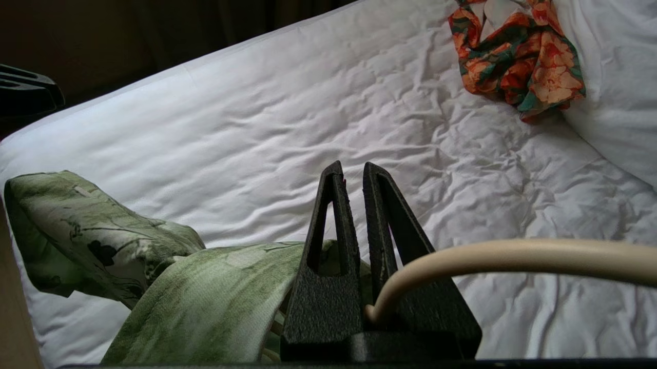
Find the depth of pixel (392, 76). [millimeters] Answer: about 759 millimeters
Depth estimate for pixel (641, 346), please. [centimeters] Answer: about 51.6 centimeters
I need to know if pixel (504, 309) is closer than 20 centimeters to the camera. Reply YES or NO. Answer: NO
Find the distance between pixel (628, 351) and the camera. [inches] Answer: about 20.2 inches
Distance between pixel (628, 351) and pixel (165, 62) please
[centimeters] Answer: about 184.7 centimeters
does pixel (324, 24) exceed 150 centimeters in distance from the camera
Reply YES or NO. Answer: NO
